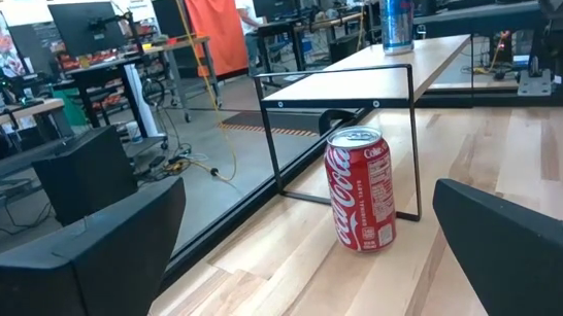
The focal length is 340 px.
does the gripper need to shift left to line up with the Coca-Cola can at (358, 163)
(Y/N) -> N
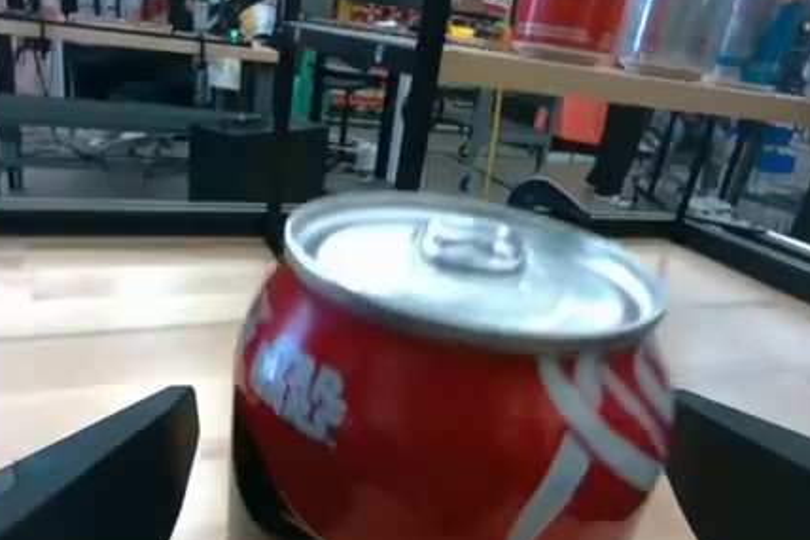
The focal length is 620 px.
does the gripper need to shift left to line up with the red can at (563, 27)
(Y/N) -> N
